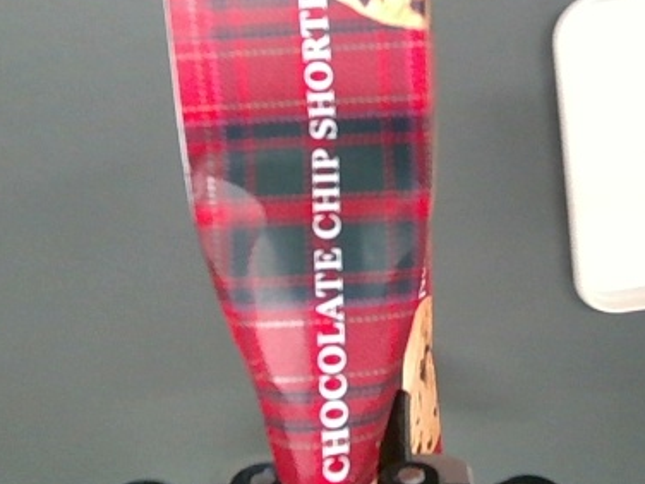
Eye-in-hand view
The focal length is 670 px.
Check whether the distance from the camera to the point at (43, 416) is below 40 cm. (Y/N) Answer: N
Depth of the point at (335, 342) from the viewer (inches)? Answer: Its depth is about 4.0 in.
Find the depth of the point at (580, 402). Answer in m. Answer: It's about 0.595 m away.
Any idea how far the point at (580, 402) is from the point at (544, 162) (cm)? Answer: Straight line: 22.8 cm.
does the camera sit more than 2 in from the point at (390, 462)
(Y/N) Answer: Y
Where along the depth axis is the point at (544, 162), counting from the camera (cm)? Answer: The camera is 53.3 cm from the point at (544, 162).
